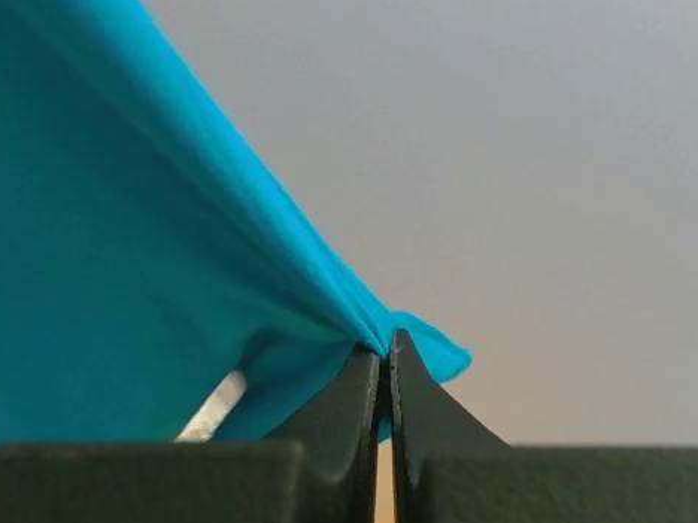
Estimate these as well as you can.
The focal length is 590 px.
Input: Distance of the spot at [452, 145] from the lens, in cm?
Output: 56.0 centimeters
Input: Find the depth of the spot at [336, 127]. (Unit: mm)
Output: 609 millimeters
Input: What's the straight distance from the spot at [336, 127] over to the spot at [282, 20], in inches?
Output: 4.7 inches
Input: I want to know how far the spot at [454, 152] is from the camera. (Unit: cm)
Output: 56.2 centimeters
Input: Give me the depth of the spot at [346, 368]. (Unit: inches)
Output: 4.5 inches
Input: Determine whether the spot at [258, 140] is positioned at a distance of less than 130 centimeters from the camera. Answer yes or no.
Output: Yes
